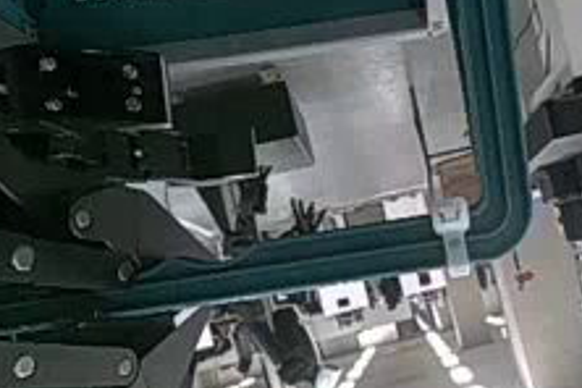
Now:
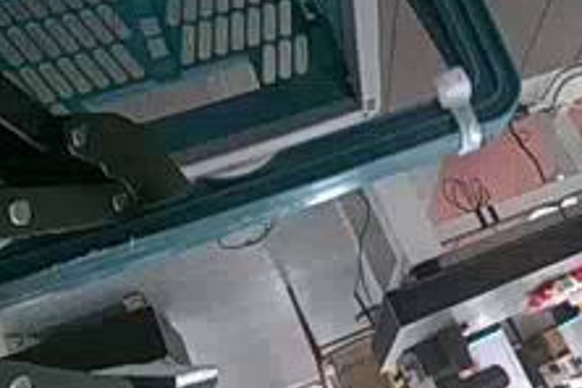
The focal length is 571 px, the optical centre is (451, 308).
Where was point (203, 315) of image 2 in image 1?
[326, 103]
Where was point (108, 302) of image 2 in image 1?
[246, 72]
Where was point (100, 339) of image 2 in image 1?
[236, 108]
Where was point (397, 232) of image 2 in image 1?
[566, 36]
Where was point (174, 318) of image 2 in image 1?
[300, 100]
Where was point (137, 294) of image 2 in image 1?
[273, 68]
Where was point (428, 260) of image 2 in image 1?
out of view
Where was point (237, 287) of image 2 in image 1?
[362, 78]
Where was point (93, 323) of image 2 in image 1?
[229, 91]
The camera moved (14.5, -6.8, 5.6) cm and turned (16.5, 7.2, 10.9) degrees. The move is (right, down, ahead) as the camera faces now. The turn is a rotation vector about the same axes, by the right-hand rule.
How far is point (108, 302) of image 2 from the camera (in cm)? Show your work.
In image 1: (246, 72)
Lens distortion: small
Without the rotation = (246, 72) rotated by (-16.5, -7.2, -10.9) degrees = (151, 288)
Parallax in x = 151 - 108 = 43 px
Pixels from centre = 151 - 451 = -300 px
Depth = (focal length * move right - pixels from centre * move ahead) / parallax = (571 * 14.5 - (-300) * 5.6) / 43 = (8279.5 - (-1680)) / 43 = 9959.5 / 43 = 231.6 cm
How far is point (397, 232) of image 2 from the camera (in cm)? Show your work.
In image 1: (566, 36)
Lens distortion: small
Without the rotation = (566, 36) rotated by (-16.5, -7.2, -10.9) degrees = (453, 211)
Parallax in x = 453 - 397 = 56 px
Pixels from centre = 453 - 451 = 2 px
Depth = (focal length * move right - pixels from centre * move ahead) / parallax = (571 * 14.5 - 2 * 5.6) / 56 = (8279.5 - 11.2) / 56 = 8268.3 / 56 = 147.6 cm
